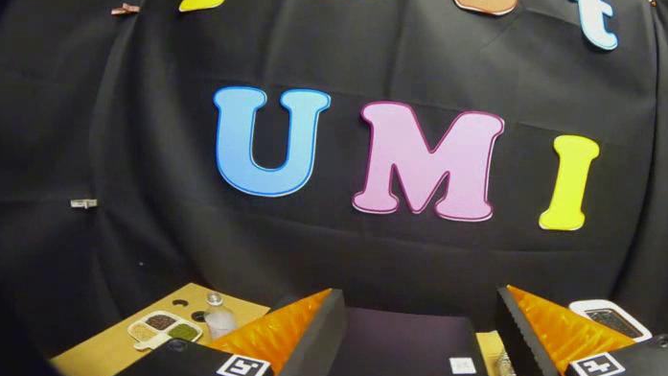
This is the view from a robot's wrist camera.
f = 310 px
Between the surface at (x=654, y=317) and the surface at (x=604, y=283), the distance is 29.1 centimetres.
Going straight from the surface at (x=304, y=247) to the surface at (x=588, y=236) covers 79.9 centimetres.
The distance between the lens and the surface at (x=334, y=58) is 73.7 centimetres.
From where the picture was taken, the surface at (x=604, y=283) is about 67.1 centimetres away.
